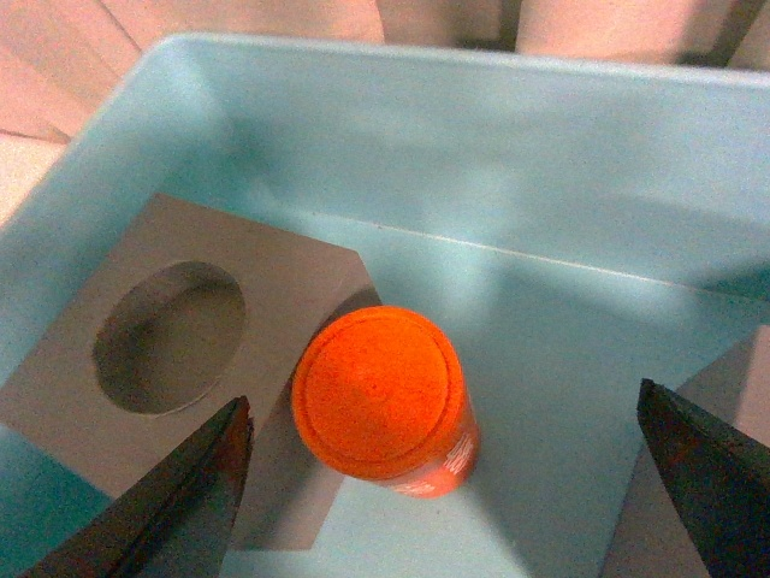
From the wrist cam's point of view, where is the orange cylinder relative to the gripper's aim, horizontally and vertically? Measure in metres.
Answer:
0.009m to the left / 0.017m down.
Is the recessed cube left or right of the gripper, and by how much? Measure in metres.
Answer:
0.079m to the left.
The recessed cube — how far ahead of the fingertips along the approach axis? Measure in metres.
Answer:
0.051m.
